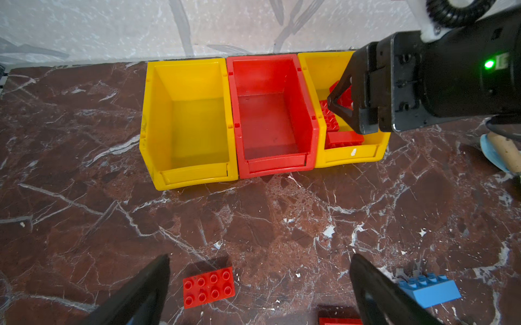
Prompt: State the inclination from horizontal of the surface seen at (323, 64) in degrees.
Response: 89 degrees

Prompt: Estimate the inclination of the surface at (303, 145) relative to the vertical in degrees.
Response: 2 degrees

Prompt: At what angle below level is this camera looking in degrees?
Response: 68 degrees

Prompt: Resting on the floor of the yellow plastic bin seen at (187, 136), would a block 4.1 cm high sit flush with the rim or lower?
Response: yes

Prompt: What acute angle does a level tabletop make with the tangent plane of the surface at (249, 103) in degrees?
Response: 1 degree

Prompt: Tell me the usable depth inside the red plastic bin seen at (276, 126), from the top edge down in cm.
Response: 7.6 cm

